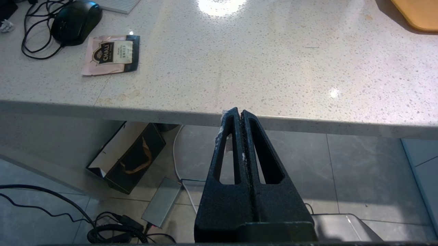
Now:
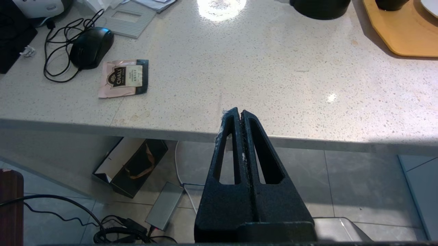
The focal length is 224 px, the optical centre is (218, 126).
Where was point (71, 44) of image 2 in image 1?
[53, 18]
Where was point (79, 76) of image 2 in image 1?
[62, 53]
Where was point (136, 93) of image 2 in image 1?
[125, 70]
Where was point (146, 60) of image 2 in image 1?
[137, 36]
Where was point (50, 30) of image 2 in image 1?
[31, 5]
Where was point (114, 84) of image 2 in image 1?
[100, 61]
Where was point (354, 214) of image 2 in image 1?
[360, 211]
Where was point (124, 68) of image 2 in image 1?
[111, 44]
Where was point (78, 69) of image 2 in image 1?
[60, 45]
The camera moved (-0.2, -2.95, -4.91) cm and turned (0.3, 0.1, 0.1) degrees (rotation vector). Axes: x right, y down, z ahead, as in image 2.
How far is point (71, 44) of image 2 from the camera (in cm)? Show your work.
Match in image 1: (53, 18)
Lens distortion: small
With the camera's turn undone = (53, 18) rotated by (-0.3, -0.1, -0.1) degrees = (53, 20)
Shift in y = 20 - 44 = -24 px
Pixels from centre = 20 - 126 = -106 px
Depth = (focal length * move down - pixels from centre * move ahead) / shift = (224 * (-2.95) - (-106) * (-4.91)) / (-24) = (-660.8 - 520.46) / (-24) = -1181.26 / (-24) = 49.2 cm
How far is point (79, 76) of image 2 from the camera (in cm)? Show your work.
Match in image 1: (62, 53)
Lens distortion: small
With the camera's turn undone = (62, 53) rotated by (-0.3, -0.1, -0.1) degrees = (62, 54)
Shift in y = 54 - 76 = -22 px
Pixels from centre = 54 - 126 = -72 px
Depth = (focal length * move down - pixels from centre * move ahead) / shift = (224 * (-2.95) - (-72) * (-4.91)) / (-22) = (-660.8 - 353.52) / (-22) = -1014.32 / (-22) = 46.1 cm
